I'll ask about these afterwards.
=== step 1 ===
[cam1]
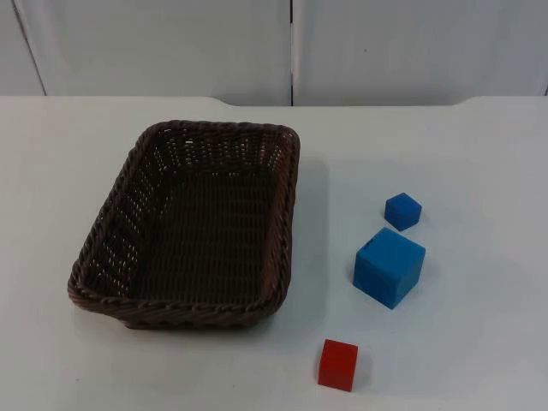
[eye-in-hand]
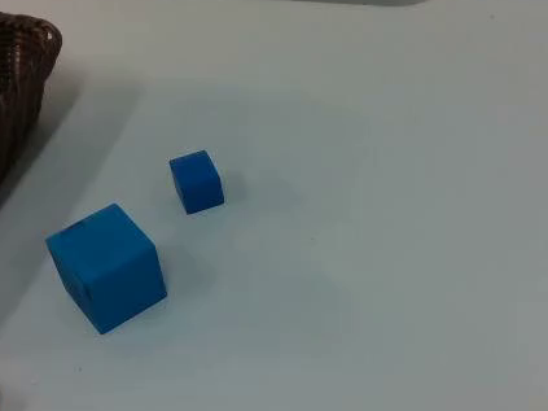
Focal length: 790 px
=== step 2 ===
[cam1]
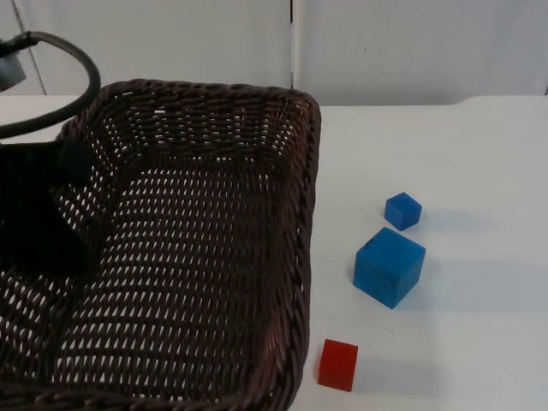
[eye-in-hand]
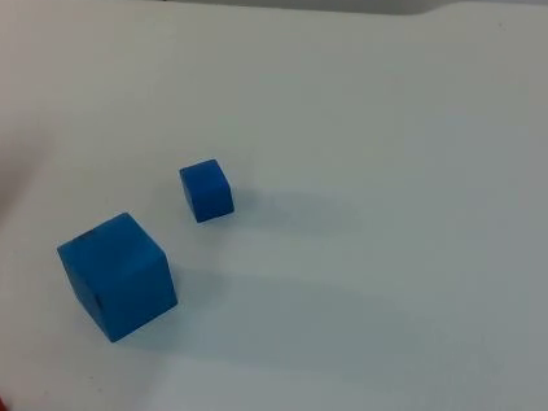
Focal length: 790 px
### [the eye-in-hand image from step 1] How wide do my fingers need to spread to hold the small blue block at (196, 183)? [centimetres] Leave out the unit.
3.2

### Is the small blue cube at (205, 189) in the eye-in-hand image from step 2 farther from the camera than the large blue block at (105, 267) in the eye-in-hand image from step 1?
Yep

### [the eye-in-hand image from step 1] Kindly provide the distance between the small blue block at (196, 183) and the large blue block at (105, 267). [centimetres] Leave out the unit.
11.1

